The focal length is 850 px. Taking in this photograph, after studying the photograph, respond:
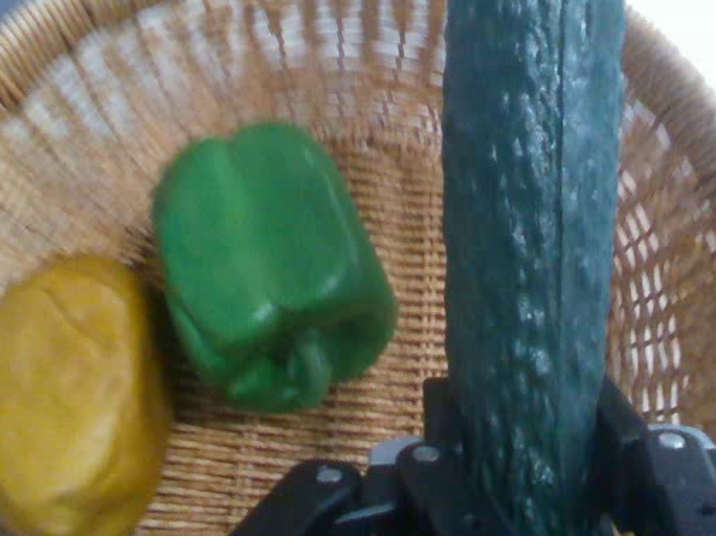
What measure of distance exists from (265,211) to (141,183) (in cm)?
8.3

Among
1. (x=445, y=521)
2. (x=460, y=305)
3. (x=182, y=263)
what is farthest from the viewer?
(x=182, y=263)

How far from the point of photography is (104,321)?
255mm

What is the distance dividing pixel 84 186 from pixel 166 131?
0.037 metres

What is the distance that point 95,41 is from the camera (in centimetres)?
29.6

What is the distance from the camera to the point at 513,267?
0.468ft

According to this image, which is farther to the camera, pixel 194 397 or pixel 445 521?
pixel 194 397

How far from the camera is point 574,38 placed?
140 millimetres

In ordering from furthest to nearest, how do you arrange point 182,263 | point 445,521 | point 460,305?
point 182,263
point 460,305
point 445,521

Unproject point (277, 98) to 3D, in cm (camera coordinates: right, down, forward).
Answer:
(-3.1, -6.4, 32.6)

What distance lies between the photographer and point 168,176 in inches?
10.51

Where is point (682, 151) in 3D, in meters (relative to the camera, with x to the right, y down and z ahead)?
(0.100, -0.036, 0.266)

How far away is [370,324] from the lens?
0.263 meters

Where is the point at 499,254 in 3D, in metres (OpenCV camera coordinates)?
(0.024, -0.002, 0.144)

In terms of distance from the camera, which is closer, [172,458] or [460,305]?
[460,305]

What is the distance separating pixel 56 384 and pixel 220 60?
0.447 feet

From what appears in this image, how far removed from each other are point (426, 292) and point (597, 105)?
0.168 meters

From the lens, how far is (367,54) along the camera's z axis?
0.321m

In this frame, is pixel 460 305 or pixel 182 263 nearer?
pixel 460 305

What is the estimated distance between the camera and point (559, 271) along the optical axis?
0.466ft

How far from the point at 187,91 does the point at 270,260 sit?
10.3 cm

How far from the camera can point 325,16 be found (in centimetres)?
31.8

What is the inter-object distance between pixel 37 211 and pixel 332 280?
114mm
